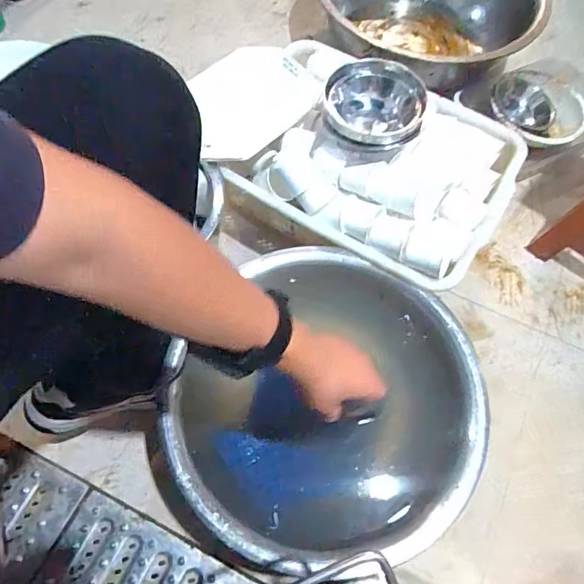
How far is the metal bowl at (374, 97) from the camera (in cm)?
78.3
